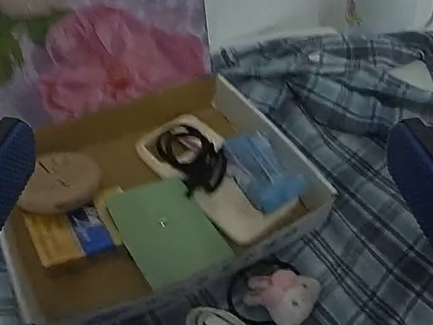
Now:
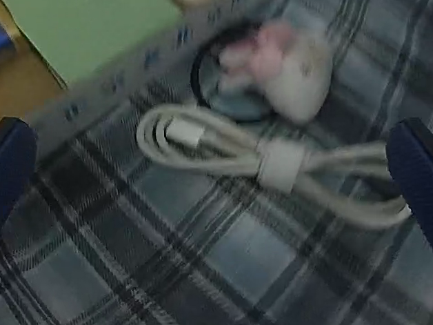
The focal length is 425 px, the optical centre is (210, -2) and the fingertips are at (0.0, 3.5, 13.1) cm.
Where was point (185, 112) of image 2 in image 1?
[218, 313]
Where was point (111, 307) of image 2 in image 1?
out of view
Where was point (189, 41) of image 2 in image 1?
[232, 268]
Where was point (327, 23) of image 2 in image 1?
[326, 267]
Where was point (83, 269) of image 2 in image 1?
out of view
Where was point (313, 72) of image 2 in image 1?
[300, 303]
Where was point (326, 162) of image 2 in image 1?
out of view
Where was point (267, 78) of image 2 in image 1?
[271, 303]
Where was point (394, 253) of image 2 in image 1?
out of view
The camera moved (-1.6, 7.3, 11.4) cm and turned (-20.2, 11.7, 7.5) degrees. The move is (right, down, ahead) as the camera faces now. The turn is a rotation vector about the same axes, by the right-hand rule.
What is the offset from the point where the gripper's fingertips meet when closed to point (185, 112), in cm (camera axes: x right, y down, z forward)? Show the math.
Match in image 1: (218, 313)
Lens distortion: too large to triangulate
Depth by eye ≈ 17.0 cm
Right of the camera = (x - centre x) × depth / focal length = (185 - 210) × 17.0 / 425 = -1.0 cm
Down from the camera = (y - centre y) × depth / focal length = (112 - (-2)) × 17.0 / 425 = 4.6 cm
From the fingertips = (right, down, depth) - fingertips = (-1.0, 4.6, 17.0) - (0.0, 3.5, 13.1) = (-1.0, 1.1, 3.9) cm
Between the fingers? no
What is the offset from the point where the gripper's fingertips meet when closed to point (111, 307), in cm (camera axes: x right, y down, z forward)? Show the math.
Match in image 1: out of view, so can't triangulate
Depth by eye ≈ 11.9 cm
Right of the camera ≈ -3.5 cm
Down from the camera ≈ 11.0 cm
From the fingertips = (right, down, depth) - fingertips = (-3.5, 11.0, 11.9) - (0.0, 3.5, 13.1) = (-3.5, 7.5, -1.2) cm
Between the fingers? no
